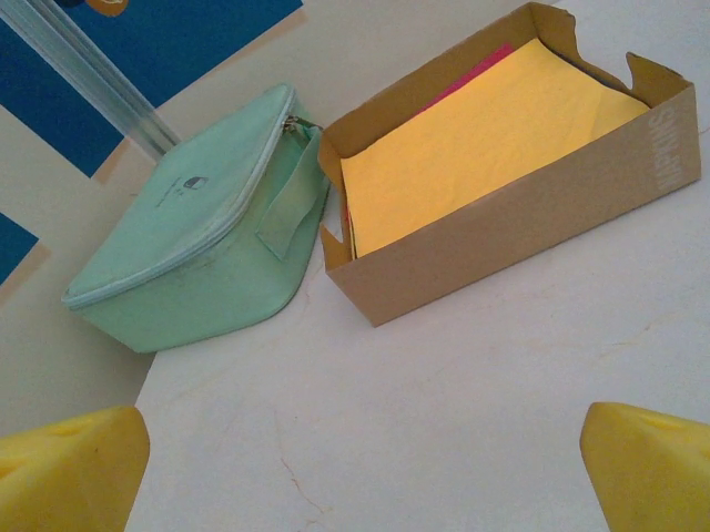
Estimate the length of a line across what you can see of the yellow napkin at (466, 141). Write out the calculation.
Real size: about 20.1 cm
Opposite edges: (348, 206), (588, 76)
Apparent size = sqrt((588 - 348)^2 + (206 - 76)^2) = 273 px
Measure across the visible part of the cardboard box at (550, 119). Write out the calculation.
Real size: about 23.0 cm
Opposite edges: (340, 216), (665, 67)
Apparent size = sqrt((665 - 340)^2 + (216 - 67)^2) = 358 px
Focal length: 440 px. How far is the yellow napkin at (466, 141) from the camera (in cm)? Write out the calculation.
Distance from the camera = focal length * real size / apparent size = 440 * 20.1 / 273 = 32.4 cm
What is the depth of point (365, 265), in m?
0.253
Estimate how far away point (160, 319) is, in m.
0.375
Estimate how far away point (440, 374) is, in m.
0.240
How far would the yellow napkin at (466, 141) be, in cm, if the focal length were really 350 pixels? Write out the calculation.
Distance from the camera = focal length * real size / apparent size = 350 * 20.1 / 273 = 25.8 cm
